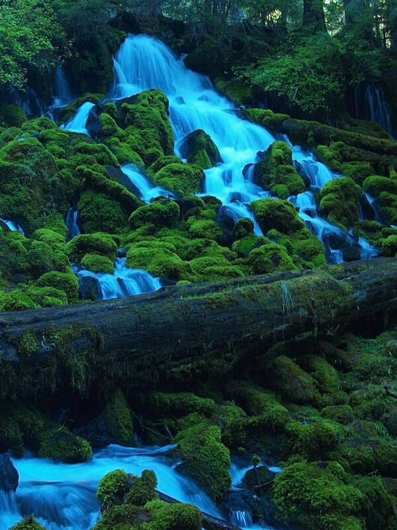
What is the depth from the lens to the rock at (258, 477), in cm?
469.5
